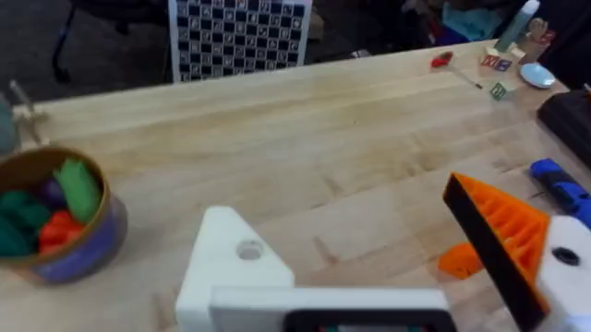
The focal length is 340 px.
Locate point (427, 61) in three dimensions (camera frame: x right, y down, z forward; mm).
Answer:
(319, -258, 801)

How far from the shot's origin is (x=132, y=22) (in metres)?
1.524

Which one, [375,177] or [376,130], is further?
[376,130]

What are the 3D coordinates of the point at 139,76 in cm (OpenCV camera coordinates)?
(-84.2, -51.4, 184.9)

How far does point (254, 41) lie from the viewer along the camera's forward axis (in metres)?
1.621

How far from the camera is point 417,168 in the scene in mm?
597

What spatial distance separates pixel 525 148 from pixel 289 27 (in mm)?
1204

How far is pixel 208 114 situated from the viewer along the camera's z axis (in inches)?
23.55

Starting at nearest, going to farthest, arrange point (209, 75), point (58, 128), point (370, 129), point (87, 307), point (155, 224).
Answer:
point (87, 307) → point (155, 224) → point (58, 128) → point (370, 129) → point (209, 75)

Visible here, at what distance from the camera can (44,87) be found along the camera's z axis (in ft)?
5.616

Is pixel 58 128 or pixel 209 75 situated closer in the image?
pixel 58 128

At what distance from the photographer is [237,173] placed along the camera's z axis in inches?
21.01

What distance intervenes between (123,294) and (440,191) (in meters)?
0.500

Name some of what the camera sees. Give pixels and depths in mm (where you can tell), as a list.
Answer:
- bucket [55, 221]: 381 mm
- bare white holder [231, 271]

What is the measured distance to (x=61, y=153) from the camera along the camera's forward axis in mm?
401

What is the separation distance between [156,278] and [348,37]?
229.0 cm

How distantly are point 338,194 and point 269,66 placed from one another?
1321 millimetres

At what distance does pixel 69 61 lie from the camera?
72.26 inches
